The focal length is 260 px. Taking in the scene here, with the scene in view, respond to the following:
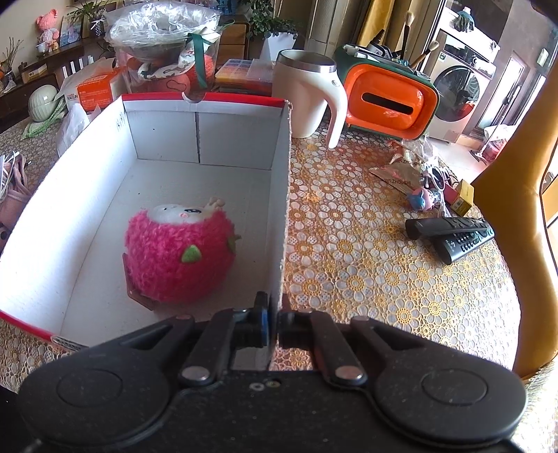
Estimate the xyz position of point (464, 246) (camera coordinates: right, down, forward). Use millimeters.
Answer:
(273, 13, 298)

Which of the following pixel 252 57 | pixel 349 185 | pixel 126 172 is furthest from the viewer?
pixel 252 57

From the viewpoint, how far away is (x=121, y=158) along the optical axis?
287 mm

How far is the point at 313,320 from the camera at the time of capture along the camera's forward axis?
87 mm

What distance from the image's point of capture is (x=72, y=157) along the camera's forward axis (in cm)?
18.9

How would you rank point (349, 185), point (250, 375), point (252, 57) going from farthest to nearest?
point (252, 57), point (349, 185), point (250, 375)

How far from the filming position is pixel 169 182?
1.018 ft

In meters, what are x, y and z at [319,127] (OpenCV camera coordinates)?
(0.083, -0.196, 0.428)

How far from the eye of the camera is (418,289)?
0.27 meters

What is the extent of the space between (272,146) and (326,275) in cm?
16.5

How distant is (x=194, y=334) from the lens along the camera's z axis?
0.257 feet

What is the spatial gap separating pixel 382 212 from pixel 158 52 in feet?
1.50

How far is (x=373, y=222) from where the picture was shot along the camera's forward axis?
0.32 meters

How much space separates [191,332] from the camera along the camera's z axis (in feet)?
0.25

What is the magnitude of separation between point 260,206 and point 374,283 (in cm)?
15.9

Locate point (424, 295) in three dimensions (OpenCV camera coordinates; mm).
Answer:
(182, 69, 269)

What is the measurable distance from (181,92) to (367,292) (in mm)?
305

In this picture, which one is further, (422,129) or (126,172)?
(422,129)

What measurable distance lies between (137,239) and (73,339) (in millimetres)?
136

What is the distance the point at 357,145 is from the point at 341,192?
0.442ft

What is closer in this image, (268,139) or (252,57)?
(268,139)

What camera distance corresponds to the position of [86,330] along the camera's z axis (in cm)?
19.3

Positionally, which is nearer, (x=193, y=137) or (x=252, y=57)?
(x=193, y=137)
